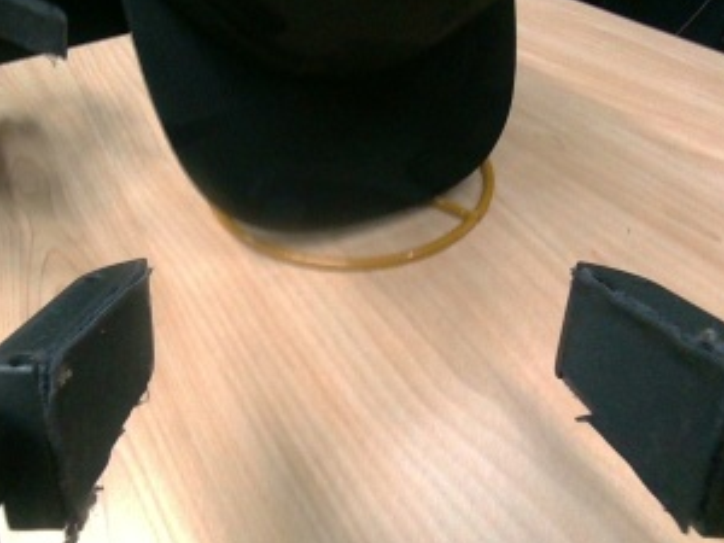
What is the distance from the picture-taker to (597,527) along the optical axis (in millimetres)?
171

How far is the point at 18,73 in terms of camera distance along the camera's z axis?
1.244 feet

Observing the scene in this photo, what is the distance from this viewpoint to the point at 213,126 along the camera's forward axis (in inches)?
8.16

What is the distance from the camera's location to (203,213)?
26.9 centimetres

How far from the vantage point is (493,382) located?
0.677 feet

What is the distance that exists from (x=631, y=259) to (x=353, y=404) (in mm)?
151

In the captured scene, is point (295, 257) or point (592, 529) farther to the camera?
point (295, 257)

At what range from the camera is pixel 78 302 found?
7.3cm

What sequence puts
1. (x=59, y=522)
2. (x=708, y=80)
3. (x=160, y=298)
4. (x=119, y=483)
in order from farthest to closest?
(x=708, y=80), (x=160, y=298), (x=119, y=483), (x=59, y=522)

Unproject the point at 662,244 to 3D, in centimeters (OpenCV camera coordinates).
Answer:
(14.1, -1.3, 26.5)

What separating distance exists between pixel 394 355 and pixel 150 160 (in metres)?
0.194

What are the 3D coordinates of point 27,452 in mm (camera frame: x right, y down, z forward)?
(-41, 23, 61)

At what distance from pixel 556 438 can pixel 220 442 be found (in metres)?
0.118

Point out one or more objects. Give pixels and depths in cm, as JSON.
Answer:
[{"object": "cap", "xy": [336, 88], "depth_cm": 22.3}]

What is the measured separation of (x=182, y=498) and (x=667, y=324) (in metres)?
0.152

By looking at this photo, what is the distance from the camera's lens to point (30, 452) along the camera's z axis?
6.1cm

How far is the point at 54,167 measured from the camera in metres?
0.294

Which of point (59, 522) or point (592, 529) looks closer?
point (59, 522)
